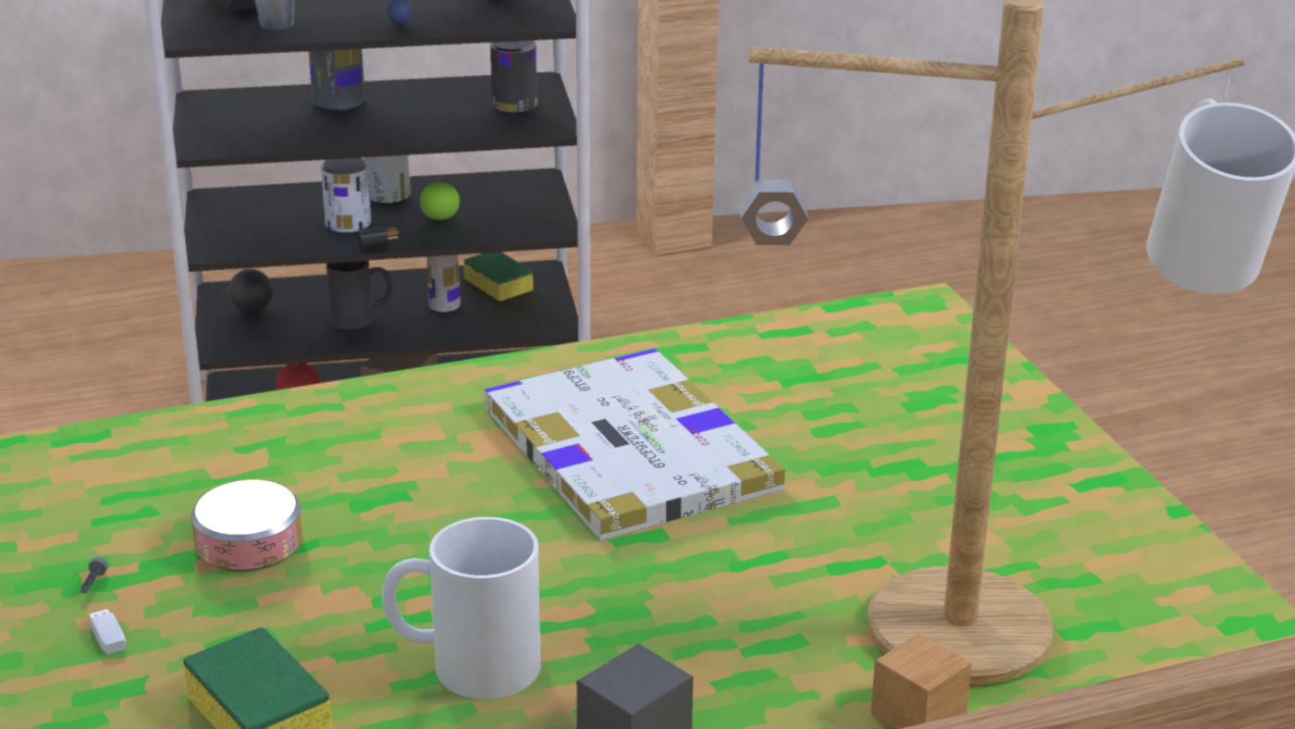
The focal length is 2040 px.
The Euclidean distance from the surface at column 858, row 78 to the mug at column 1216, row 207 measures 2.90 metres.
The camera sees the sponge at column 255, row 685 at a depth of 1.41 metres.
The additional distance from the camera to the surface at column 377, row 60, beyond the nut at column 776, row 229, is 2.61 metres.
Of the surface at column 380, row 467 and the mug at column 1216, row 207, the one nearer the lens is the mug at column 1216, row 207.
From the sponge at column 255, row 685 to the nut at column 776, row 229 it is 0.48 metres.
Checking the surface at column 858, row 78 against the surface at column 310, row 699, the one with less depth is the surface at column 310, row 699.
The z-distance from the camera to the surface at column 1121, row 647 is 1.51 metres.
